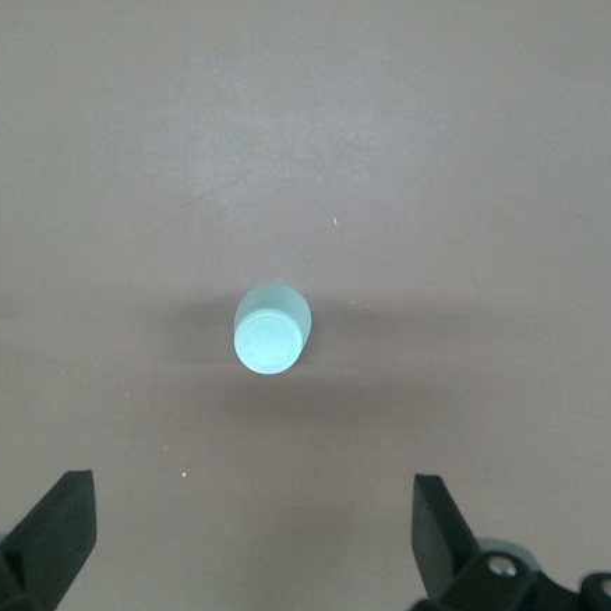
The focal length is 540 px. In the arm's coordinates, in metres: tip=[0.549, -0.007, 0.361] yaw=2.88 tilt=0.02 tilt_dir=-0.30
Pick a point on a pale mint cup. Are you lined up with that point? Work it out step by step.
Pale mint cup: pixel (271, 332)
Spot straight below the gripper: (284, 324)
Offset right in the picture ~ -0.011 m
Offset up in the picture ~ -0.007 m
Picture right, in the arm's axes = (cos(yaw), sin(yaw)) = (cos(2.88), sin(2.88)) = (-0.966, 0.259)
Picture up, in the arm's axes = (-sin(yaw), cos(yaw)) = (-0.259, -0.966)
Move = offset right * picture right + offset up * picture up = -0.011 * (-0.966, 0.259) + (-0.007) * (-0.259, -0.966) = (0.012, 0.004) m
Goal = tip + move = (0.549, -0.007) + (0.012, 0.004) = (0.561, -0.003) m
Length of the move = sqrt(0.012**2 + 0.004**2) = 0.013 m
Lined up (within 0.02 m)? 0.013 < 0.02, so yes
